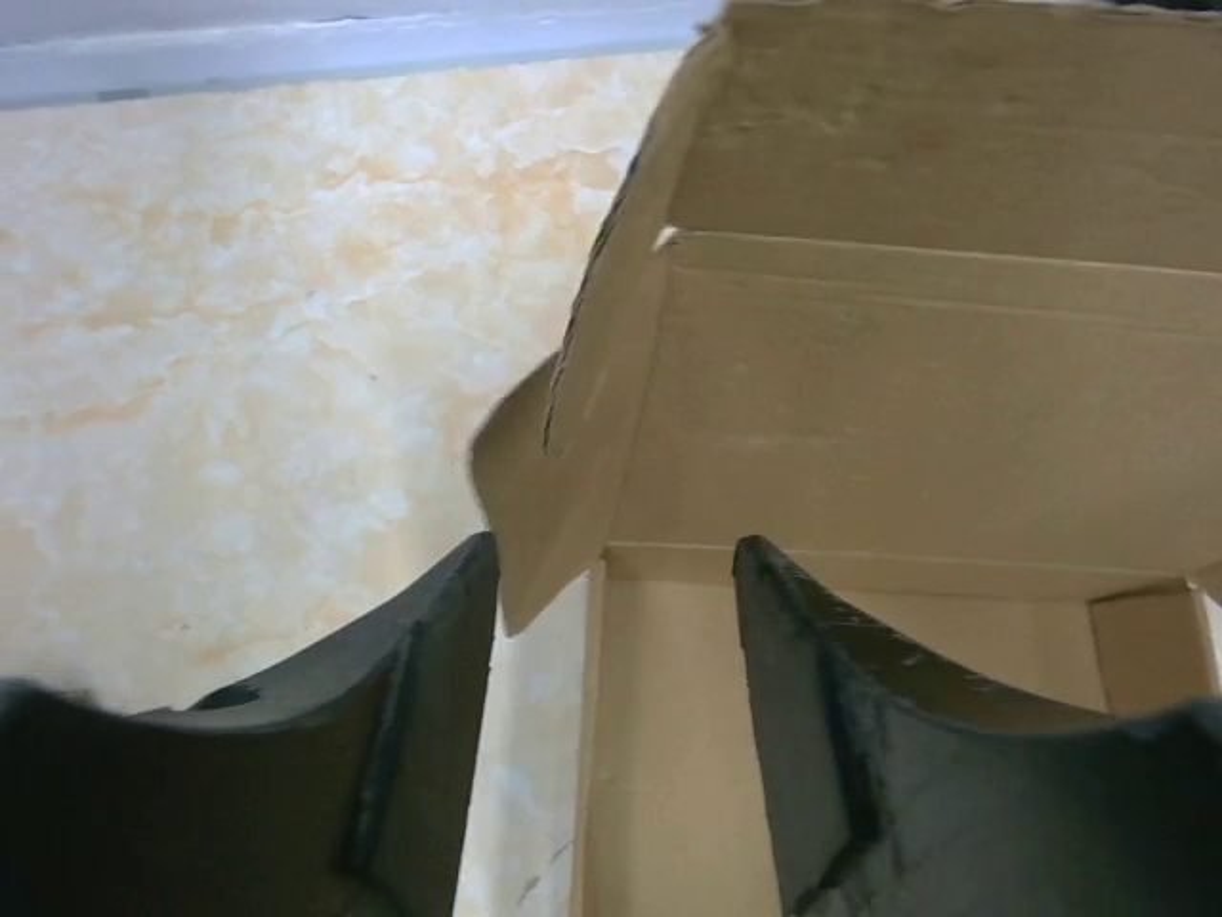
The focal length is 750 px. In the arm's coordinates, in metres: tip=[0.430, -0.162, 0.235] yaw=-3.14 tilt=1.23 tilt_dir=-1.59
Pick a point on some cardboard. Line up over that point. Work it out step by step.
Cardboard: at (898, 325)
Going straight down, the gripper lands at: (601, 657)
Offset right in the image ≈ 0.062 m
Offset up in the image ≈ 0.054 m
Image right, in the arm's axes = (cos(yaw), sin(yaw)) = (cos(-3.14), sin(-3.14)) = (-1.000, -0.002)
Image up, in the arm's axes = (-sin(yaw), cos(yaw)) = (0.002, -1.000)
Move = offset right × image right + offset up × image up = 0.062 × (-1.000, -0.002) + 0.054 × (0.002, -1.000) = (-0.062, -0.054) m
New position = tip + move = (0.430, -0.162) + (-0.062, -0.054) = (0.368, -0.216) m
Distance to move = √((-0.062)² + (-0.054)²) = 0.082 m
Already lined up (within 0.02 m)? 0.082 ≥ 0.02, so no
